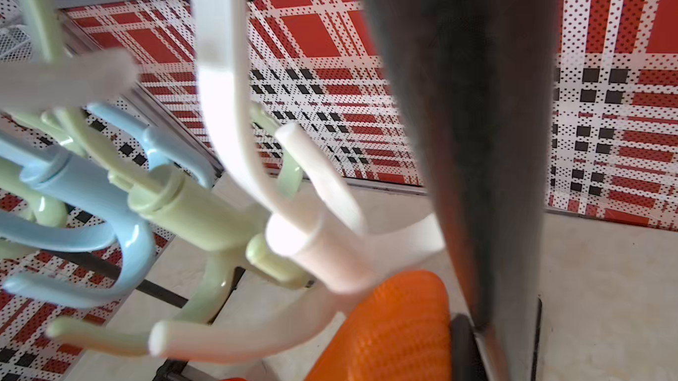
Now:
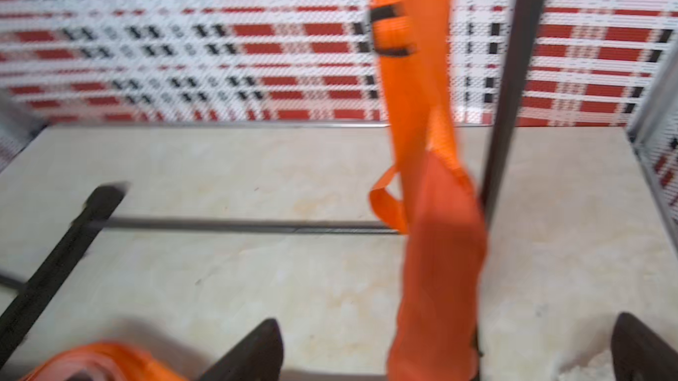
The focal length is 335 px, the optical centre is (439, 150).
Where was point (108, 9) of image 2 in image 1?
[262, 100]
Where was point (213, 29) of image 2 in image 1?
[330, 115]
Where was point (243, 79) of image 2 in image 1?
[352, 149]
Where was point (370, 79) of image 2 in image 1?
hidden
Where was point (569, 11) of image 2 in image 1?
[675, 122]
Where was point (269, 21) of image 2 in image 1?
[371, 113]
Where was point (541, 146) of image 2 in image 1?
[634, 253]
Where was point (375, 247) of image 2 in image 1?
hidden
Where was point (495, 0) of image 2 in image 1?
[583, 108]
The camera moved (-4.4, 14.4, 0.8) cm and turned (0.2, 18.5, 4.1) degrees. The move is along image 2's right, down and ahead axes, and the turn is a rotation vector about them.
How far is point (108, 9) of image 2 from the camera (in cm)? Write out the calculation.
Same point in image 1: (262, 100)
Lens distortion: small, but non-square pixels can throw off triangulation
Depth ≈ 51.3 cm
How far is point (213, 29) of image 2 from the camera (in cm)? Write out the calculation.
Same point in image 1: (330, 115)
Lens distortion: small, but non-square pixels can throw off triangulation
Depth ≈ 54.0 cm
